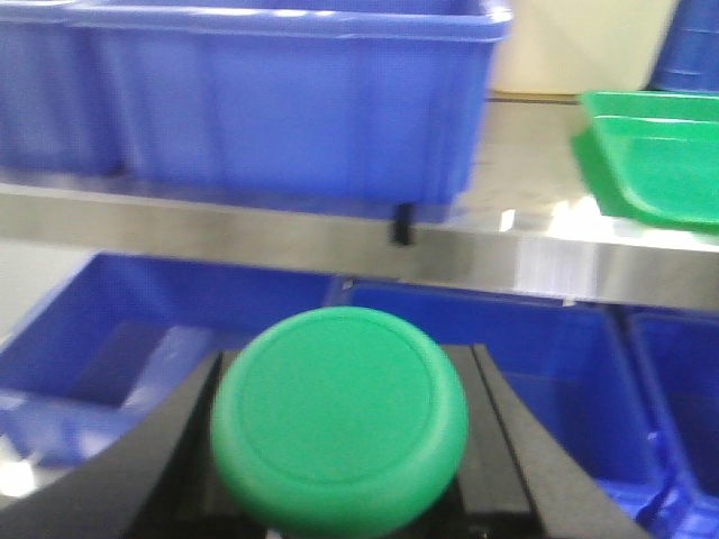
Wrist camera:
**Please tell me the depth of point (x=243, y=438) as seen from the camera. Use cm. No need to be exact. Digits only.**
8

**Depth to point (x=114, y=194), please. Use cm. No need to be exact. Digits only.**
49

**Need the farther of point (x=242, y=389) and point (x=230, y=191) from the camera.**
point (x=230, y=191)

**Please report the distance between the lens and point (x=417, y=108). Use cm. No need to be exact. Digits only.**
44

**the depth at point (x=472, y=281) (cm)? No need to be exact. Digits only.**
47

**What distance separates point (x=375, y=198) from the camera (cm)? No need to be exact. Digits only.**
49

